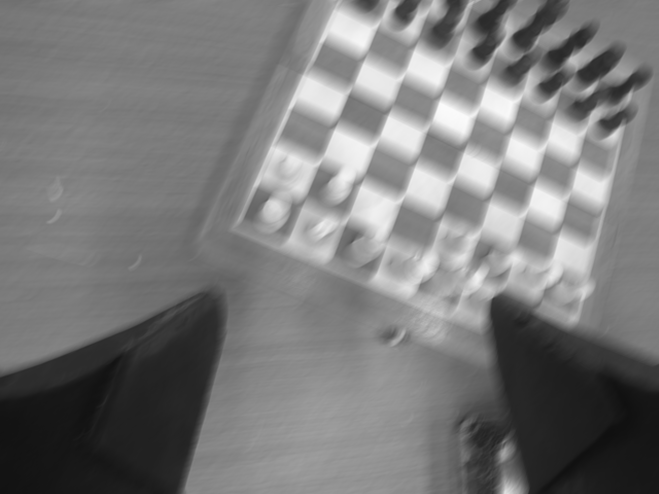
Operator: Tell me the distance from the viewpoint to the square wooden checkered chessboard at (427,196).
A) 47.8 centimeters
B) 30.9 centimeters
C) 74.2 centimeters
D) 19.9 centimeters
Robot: B
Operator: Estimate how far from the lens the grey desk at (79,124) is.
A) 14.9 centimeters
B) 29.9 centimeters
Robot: B
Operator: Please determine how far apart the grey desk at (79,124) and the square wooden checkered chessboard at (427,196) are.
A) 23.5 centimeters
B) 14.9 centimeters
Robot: A
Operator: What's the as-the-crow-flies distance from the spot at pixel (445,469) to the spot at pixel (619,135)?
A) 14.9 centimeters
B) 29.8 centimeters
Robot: B
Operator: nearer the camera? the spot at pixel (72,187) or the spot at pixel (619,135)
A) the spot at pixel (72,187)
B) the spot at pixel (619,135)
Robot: A
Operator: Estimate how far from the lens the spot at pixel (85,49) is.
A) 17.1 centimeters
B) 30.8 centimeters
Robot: B
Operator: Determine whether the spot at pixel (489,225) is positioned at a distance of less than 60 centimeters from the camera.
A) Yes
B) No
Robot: A
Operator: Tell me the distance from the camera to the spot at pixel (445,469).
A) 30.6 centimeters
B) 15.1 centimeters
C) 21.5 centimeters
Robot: A
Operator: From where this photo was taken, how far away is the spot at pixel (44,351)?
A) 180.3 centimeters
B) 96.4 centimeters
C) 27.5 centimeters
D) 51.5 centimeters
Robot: C
